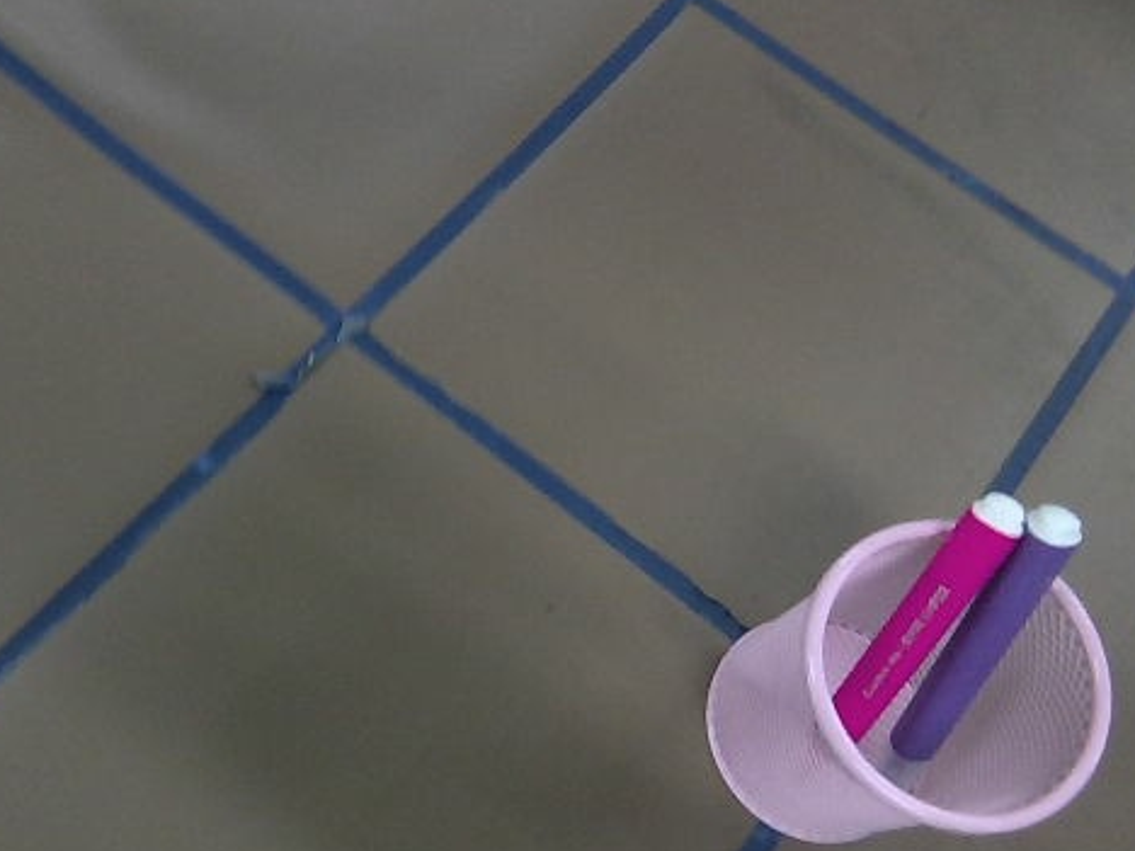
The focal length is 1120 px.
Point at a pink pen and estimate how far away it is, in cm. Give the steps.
Location: (985, 537)
Edges: (844, 723), (1013, 498)
Span in the image = sqrt((1013 - 844)^2 + (723 - 498)^2) = 281 px
Actual span ≈ 8.1 cm
Depth = focal length * actual span / span in the image = 1120 * 8.1 / 281 = 32.3 cm
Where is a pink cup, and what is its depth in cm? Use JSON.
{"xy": [1022, 750], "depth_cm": 33.5}
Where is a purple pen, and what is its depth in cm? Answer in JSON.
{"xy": [1017, 590], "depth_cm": 30.8}
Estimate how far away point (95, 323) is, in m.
0.41
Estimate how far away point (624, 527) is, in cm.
42.5
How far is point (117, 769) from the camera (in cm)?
37.9
